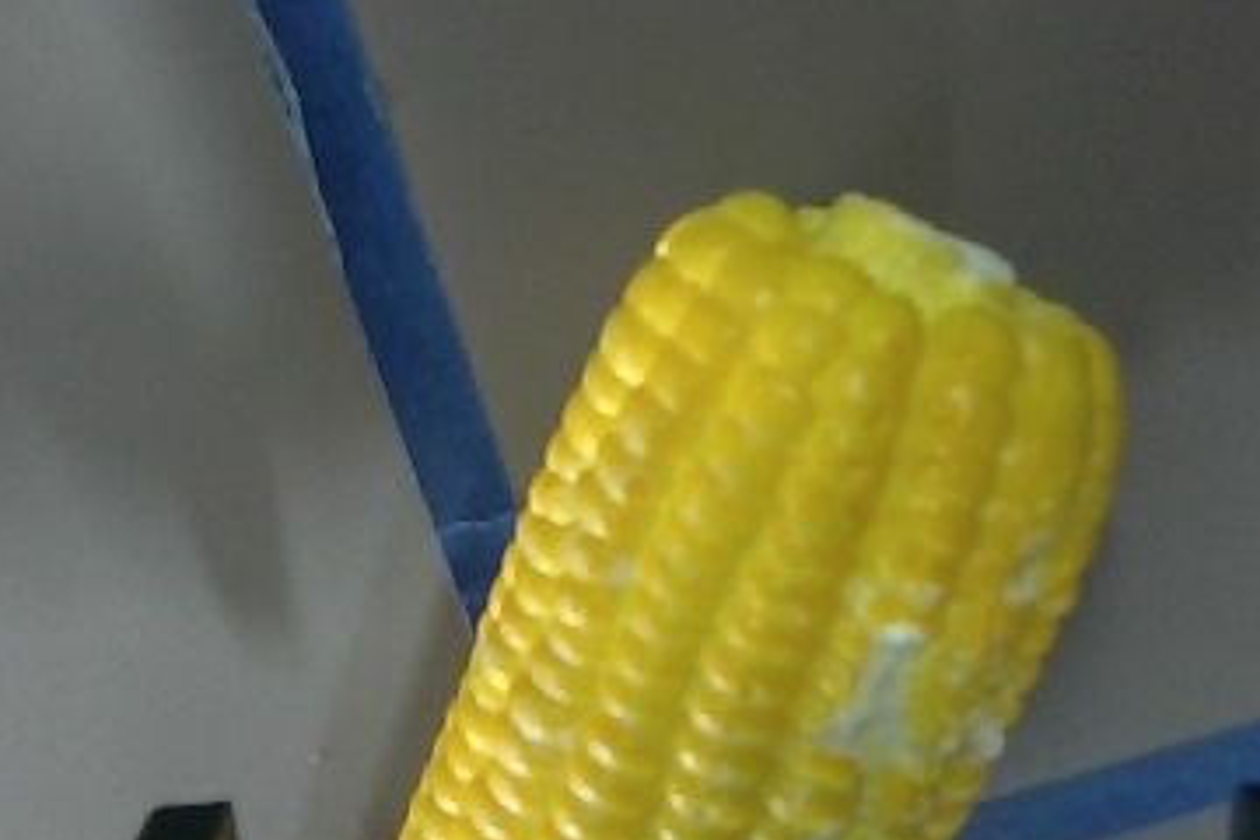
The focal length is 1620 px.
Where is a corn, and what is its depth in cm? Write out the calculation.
Position in the image: (817, 502)
Edge pixels: (496, 594), (971, 802)
Size in pixels = √((971 - 496)² + (802 - 594)²) = 519 px
True size ≈ 4.8 cm
Distance = focal length × true size / size in pixels = 1620 × 4.8 / 519 = 15.0 cm
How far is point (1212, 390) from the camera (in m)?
0.180
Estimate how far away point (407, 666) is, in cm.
18.3
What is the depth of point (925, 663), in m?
0.141
